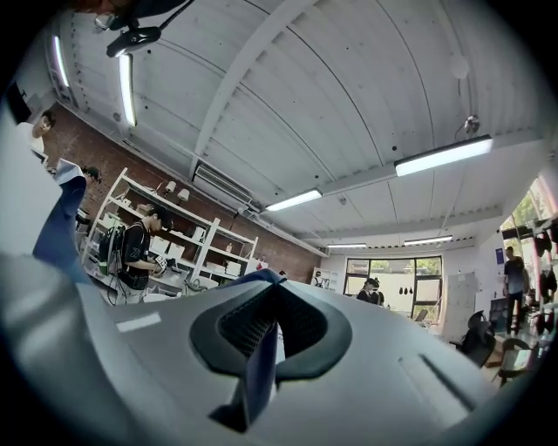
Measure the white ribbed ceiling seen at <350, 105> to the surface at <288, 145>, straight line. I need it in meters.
0.88
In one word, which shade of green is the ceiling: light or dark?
White
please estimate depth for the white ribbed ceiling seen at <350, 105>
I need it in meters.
0.96
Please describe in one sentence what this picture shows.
A wide-angle view from a gripper shows dark jaws and blue fabric above a pale surface, in a workshop-like room with several people, white shelving, a brick wall and a white ceiling.
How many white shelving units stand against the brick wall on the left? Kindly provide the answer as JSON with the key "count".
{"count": 1}
